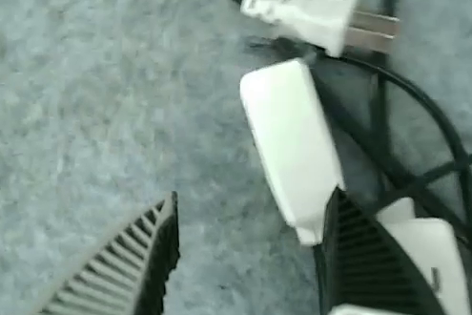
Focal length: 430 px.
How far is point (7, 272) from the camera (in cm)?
15.6
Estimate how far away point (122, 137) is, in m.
0.16
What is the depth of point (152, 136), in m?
0.16
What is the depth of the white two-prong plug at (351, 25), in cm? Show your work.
Real size ≈ 4.3 cm
Edge pixels: (269, 24), (397, 27)
Size in pixels = √((397 − 269)² + (27 − 24)²) = 128 px
Distance from the camera = focal length × real size / size in pixels = 430 × 4.3 / 128 = 14.4 cm
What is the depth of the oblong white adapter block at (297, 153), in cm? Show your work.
Real size ≈ 2.2 cm
Edge pixels: (262, 165), (334, 141)
Size in pixels = √((334 − 262)² + (165 − 141)²) = 76 px
Distance from the camera = focal length × real size / size in pixels = 430 × 2.2 / 76 = 12.4 cm
